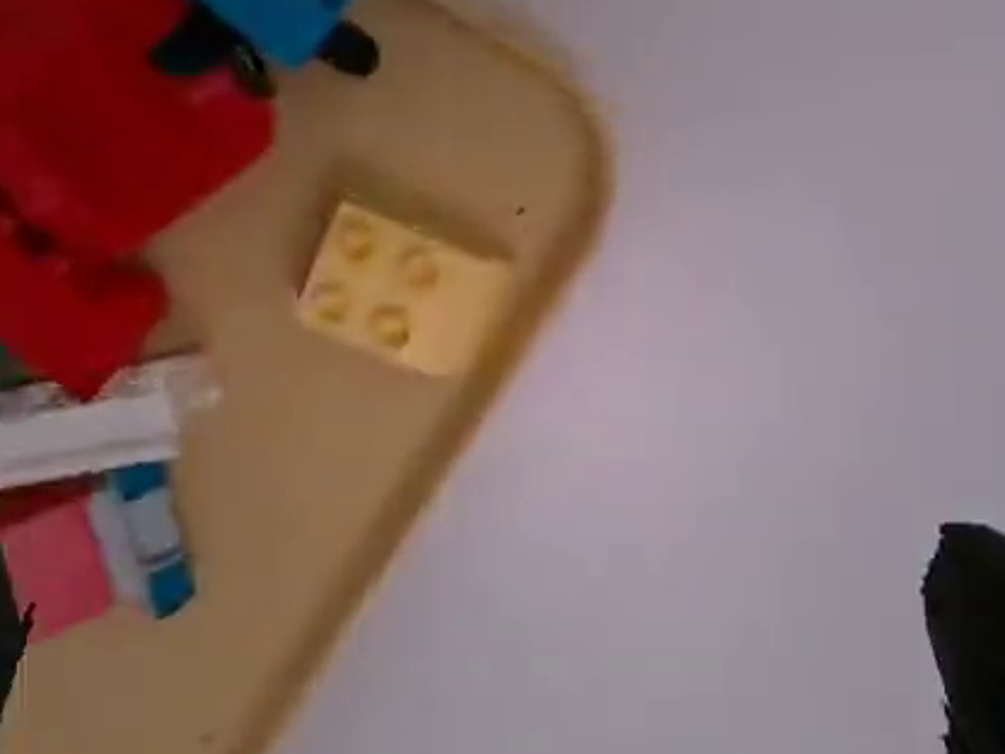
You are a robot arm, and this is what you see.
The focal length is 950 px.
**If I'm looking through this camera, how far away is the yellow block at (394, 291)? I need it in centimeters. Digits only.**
23

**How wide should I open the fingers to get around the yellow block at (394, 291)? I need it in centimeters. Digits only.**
3

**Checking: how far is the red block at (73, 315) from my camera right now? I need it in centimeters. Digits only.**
21

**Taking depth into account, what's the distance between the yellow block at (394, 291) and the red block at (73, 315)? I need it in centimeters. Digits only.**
7

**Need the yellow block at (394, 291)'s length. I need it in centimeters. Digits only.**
5

